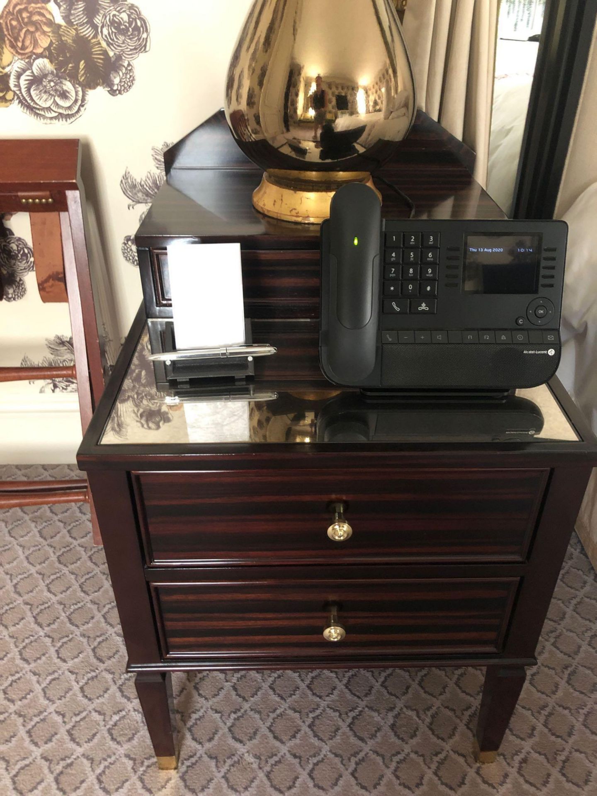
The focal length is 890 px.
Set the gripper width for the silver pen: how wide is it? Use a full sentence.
Side to side, the width of the silver pen is about 10 mm.
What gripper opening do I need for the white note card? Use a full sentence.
To fit around the white note card, the fingers should spread 76 mm.
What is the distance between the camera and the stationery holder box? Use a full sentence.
Looking through the camera, the stationery holder box is about 978 mm away.
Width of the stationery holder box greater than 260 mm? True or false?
False.
